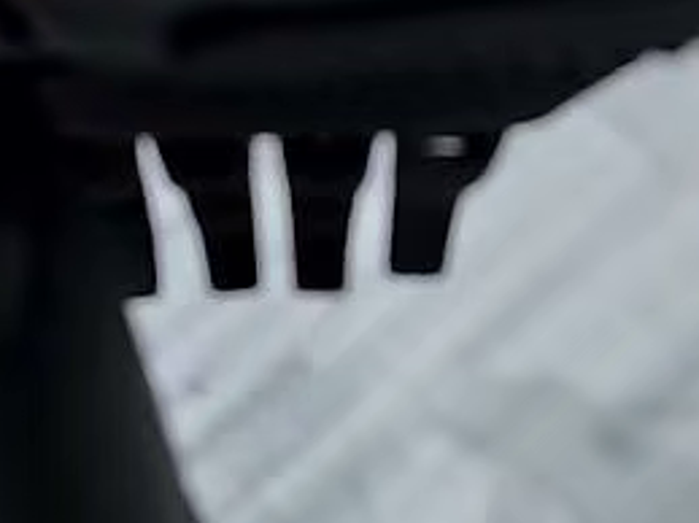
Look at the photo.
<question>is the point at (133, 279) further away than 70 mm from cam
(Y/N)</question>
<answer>Y</answer>
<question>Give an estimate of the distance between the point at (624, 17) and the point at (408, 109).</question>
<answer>Estimated: 20 mm.</answer>
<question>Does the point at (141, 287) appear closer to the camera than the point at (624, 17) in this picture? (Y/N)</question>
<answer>N</answer>
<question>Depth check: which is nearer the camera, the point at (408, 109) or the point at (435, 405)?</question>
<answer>The point at (408, 109) is nearer the lens.</answer>
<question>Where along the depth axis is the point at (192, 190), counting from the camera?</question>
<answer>114 mm, roughly.</answer>
